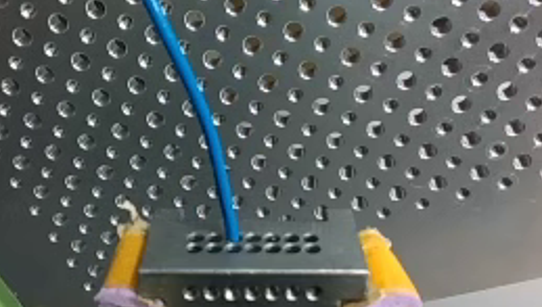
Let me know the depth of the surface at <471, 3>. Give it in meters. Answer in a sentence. From the lens, the surface at <471, 3> is about 0.270 m away.
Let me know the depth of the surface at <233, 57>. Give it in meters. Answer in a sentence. From the lens, the surface at <233, 57> is about 0.288 m away.
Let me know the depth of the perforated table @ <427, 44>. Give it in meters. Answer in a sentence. From the lens, the perforated table @ <427, 44> is about 0.281 m away.
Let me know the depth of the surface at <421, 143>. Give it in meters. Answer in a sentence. From the lens, the surface at <421, 143> is about 0.307 m away.
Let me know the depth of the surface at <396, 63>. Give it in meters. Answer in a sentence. From the lens, the surface at <396, 63> is about 0.286 m away.
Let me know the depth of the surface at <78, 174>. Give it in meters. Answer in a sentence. From the lens, the surface at <78, 174> is about 0.329 m away.
